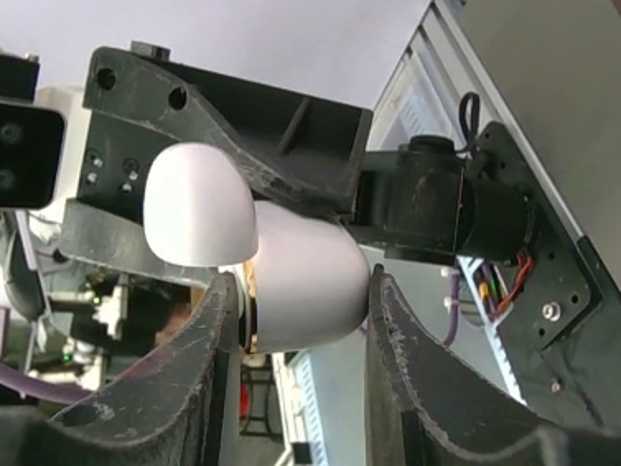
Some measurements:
[request] Report the point-to-point distance between the spot at pixel (101, 400) and the spot at pixel (303, 372). Report lengths in cm.
[reply] 84.0 centimetres
[request] I want to know how far the spot at pixel (303, 372) is from the camera. Report lengths in cm.
[reply] 90.2 centimetres
[request] Give the 3D distance separating the spot at pixel (389, 81) and the spot at pixel (381, 106). Report lengths in cm.
[reply] 3.2 centimetres
[request] If I drew a straight line from the spot at pixel (317, 213) to the spot at pixel (231, 237), how long would it be? Report lengths in cm.
[reply] 2.7 centimetres
[request] How far away from the viewer does the spot at pixel (588, 35) sit? Report lengths in cm.
[reply] 47.4 centimetres
[request] I need the depth offset of the spot at pixel (381, 106) relative to the spot at pixel (101, 400), please. Report lengths in cm.
[reply] 71.4 centimetres
[request] Which is further into the scene, the spot at pixel (389, 81) or the spot at pixel (231, 237)?
[reply] the spot at pixel (389, 81)
[request] depth from camera for the spot at pixel (317, 213)
Report lengths in cm.
[reply] 15.6 centimetres
